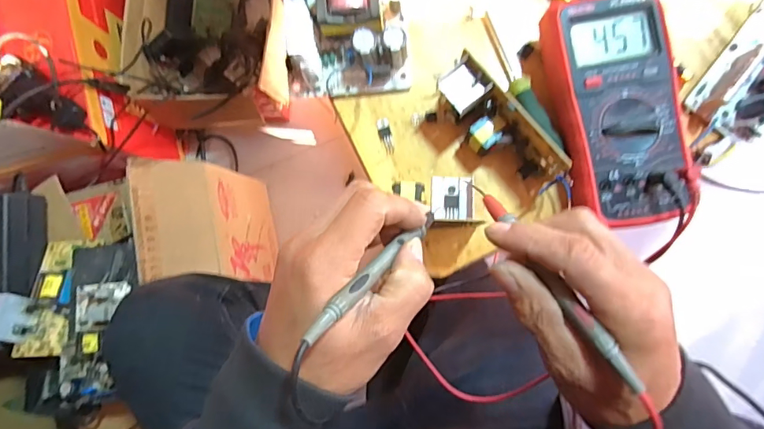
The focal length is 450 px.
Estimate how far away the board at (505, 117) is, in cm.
36.3
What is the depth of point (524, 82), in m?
0.378
